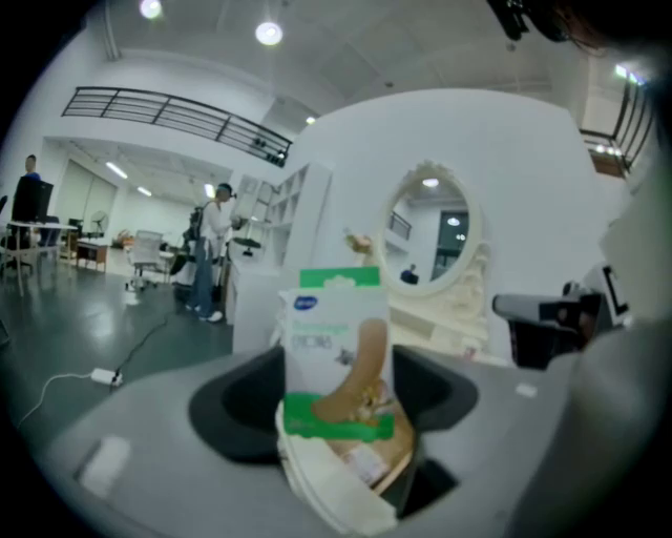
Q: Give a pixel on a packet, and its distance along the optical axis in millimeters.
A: 337,353, 77 mm
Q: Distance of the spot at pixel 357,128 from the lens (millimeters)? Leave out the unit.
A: 1299
